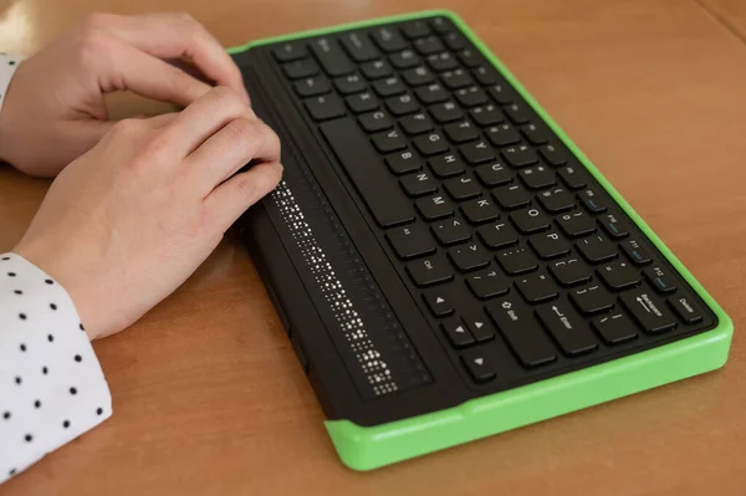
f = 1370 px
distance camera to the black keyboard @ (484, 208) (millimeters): 755
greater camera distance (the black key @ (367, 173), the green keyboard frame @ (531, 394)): black key
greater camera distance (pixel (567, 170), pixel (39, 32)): pixel (39, 32)
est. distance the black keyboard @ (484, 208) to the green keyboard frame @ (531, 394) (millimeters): 129
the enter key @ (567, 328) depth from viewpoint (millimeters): 691
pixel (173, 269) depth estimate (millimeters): 722
